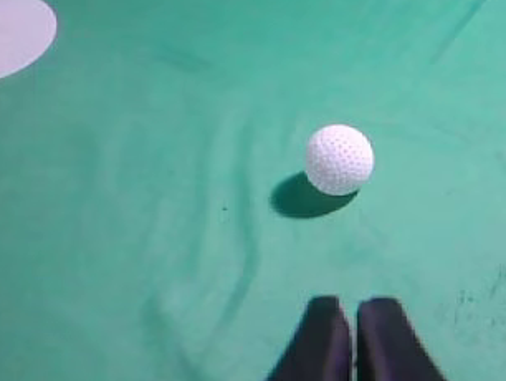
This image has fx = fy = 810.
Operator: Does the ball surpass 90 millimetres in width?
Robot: No.
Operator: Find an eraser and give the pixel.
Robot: Eraser not visible.
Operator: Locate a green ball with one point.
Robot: No green ball in this image.
